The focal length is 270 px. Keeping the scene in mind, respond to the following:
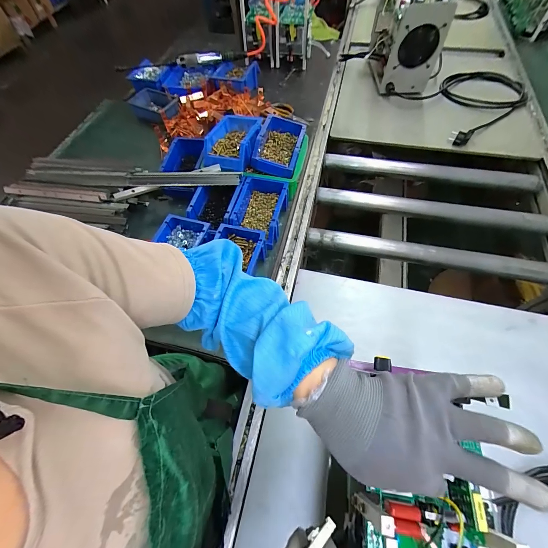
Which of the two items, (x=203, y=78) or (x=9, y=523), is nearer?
(x=9, y=523)

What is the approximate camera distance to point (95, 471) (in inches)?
6.74

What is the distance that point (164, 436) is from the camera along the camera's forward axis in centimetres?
20.7

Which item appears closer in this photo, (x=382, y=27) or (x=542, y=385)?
(x=542, y=385)

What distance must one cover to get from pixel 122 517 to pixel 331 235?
61.1 centimetres

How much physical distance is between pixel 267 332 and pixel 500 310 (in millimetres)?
556

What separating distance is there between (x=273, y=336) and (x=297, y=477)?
1.115ft

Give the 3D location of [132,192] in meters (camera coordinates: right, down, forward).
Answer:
(-0.337, -0.195, 0.644)

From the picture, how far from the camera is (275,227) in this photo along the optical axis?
1.916 ft

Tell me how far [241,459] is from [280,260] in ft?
1.265

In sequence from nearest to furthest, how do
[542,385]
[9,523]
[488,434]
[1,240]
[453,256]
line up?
[9,523] → [1,240] → [488,434] → [542,385] → [453,256]

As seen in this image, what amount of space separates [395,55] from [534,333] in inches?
33.11

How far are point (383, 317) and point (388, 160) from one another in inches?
20.13

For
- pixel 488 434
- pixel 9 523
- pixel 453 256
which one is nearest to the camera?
pixel 9 523

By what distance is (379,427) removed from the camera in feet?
0.673

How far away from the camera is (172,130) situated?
2.742 feet

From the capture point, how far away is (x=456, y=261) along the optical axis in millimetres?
636

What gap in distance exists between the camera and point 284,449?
449 mm

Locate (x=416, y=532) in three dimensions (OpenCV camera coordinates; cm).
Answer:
(12.5, 22.7, 23.8)

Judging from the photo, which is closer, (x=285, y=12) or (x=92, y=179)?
(x=92, y=179)

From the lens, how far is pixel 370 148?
85.8cm

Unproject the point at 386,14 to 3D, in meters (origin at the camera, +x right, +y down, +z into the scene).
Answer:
(0.359, -0.827, 0.861)

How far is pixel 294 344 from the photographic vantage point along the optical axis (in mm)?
220
